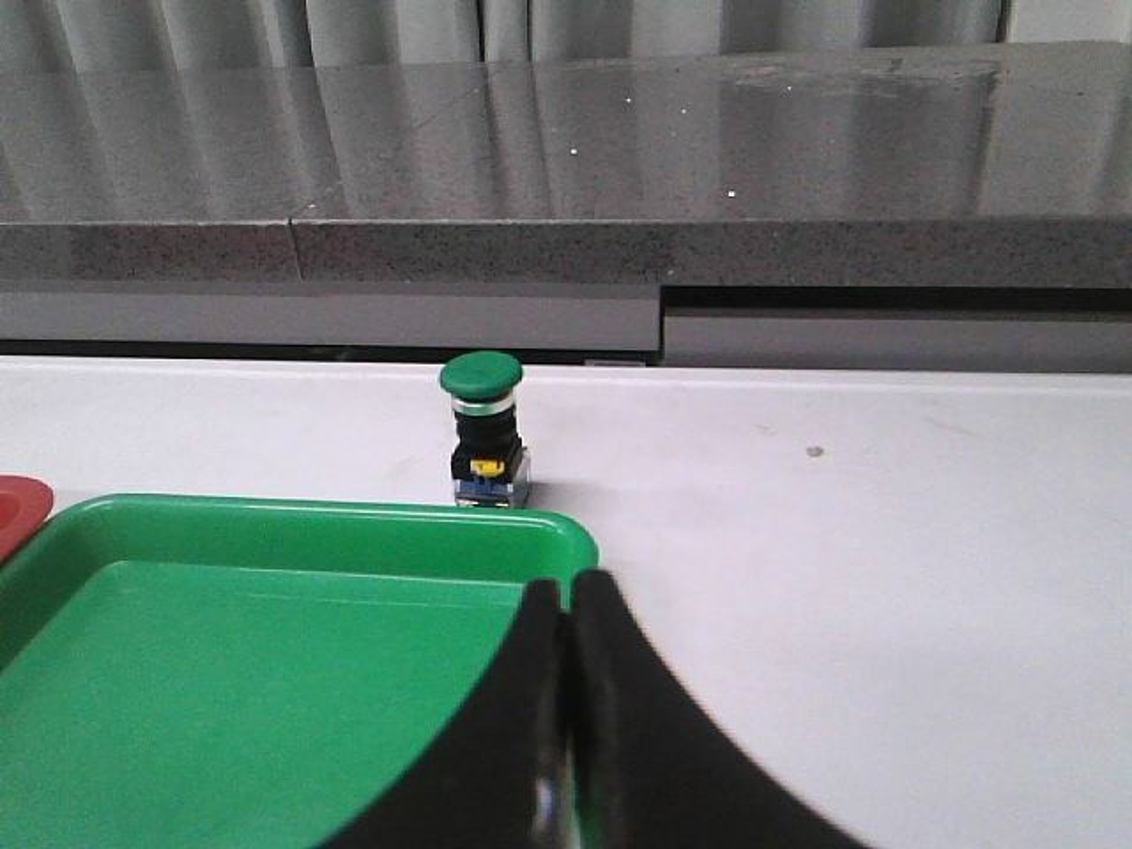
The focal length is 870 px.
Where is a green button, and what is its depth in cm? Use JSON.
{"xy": [481, 375], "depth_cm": 38.9}
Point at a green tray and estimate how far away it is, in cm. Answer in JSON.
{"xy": [225, 667], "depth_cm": 34.6}
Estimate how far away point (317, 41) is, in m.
1.137
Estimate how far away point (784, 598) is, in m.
0.364
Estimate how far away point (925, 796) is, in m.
0.282
